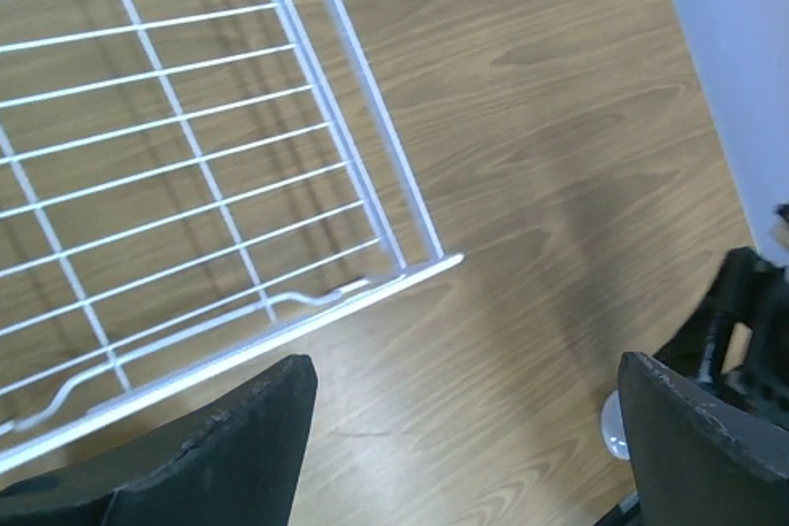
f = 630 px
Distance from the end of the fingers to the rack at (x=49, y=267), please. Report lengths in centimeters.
30.6 centimeters
